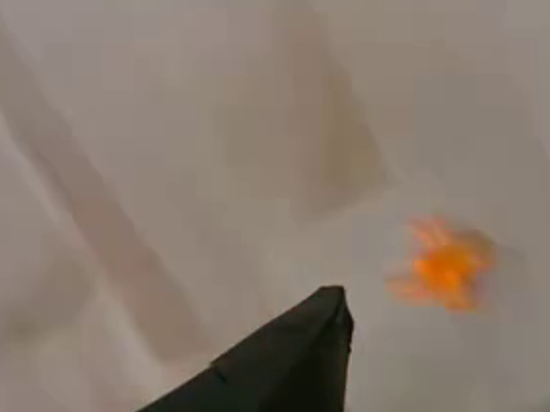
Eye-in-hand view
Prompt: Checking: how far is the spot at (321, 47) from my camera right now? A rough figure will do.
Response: ~17 centimetres

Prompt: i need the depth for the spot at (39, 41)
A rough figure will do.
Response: ~18 centimetres

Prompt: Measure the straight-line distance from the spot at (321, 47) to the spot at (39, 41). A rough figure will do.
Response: ~7 centimetres

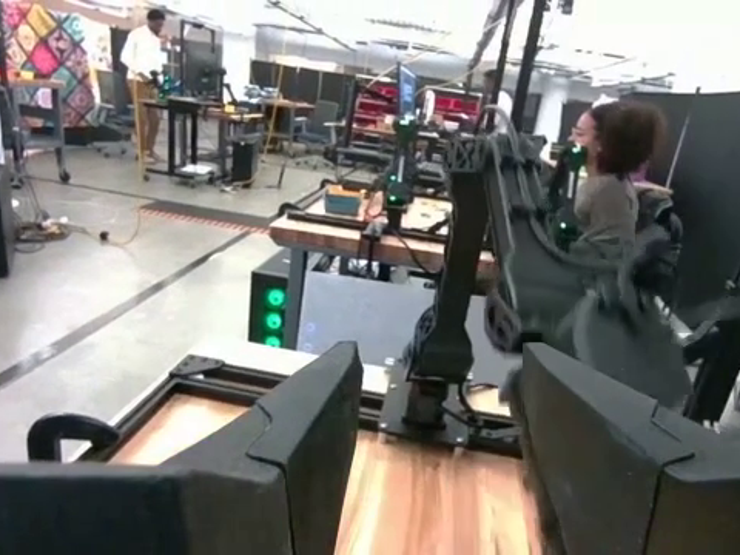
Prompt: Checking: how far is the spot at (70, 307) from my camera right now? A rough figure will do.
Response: ~286 centimetres

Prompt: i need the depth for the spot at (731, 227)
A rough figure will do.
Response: ~296 centimetres

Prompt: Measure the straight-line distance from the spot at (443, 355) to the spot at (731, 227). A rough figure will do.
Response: ~319 centimetres

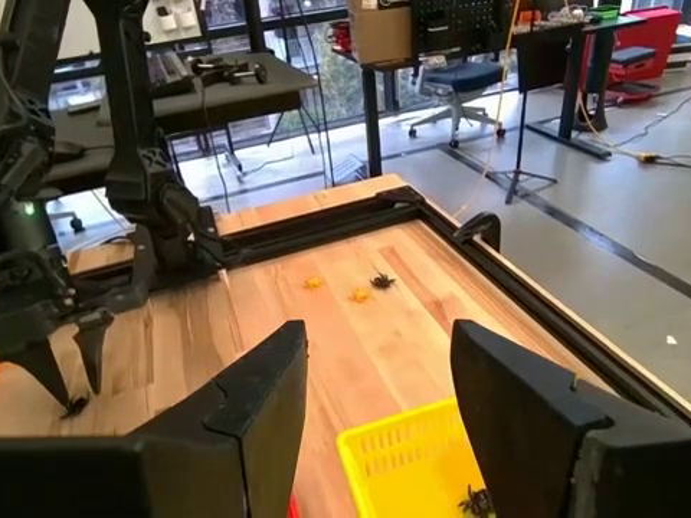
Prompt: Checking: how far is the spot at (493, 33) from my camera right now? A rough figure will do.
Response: ~226 centimetres

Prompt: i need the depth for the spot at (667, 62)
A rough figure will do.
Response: ~408 centimetres

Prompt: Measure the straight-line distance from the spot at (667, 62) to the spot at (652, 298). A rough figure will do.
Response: ~339 centimetres

